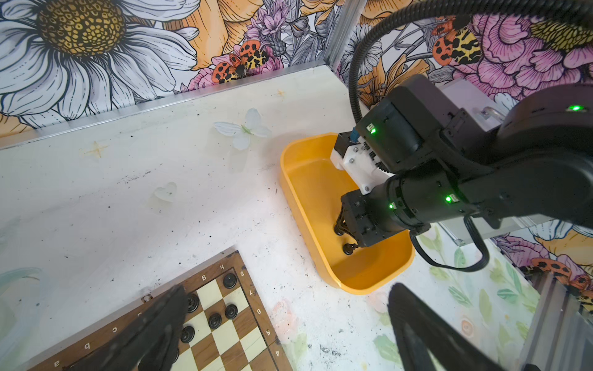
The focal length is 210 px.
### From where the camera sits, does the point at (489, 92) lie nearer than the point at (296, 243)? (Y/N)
N.

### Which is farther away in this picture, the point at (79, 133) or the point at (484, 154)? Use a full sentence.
From the camera's viewpoint, the farther of the point at (79, 133) and the point at (484, 154) is the point at (79, 133).

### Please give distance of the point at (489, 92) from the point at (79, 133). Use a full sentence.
distance from the point at (489, 92) to the point at (79, 133) is roughly 77.0 centimeters

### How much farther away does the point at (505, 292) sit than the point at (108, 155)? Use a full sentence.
In this image, the point at (505, 292) is behind the point at (108, 155) by roughly 5.3 centimeters.

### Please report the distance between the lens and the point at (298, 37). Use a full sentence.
The range from the camera to the point at (298, 37) is 55.0 centimeters.

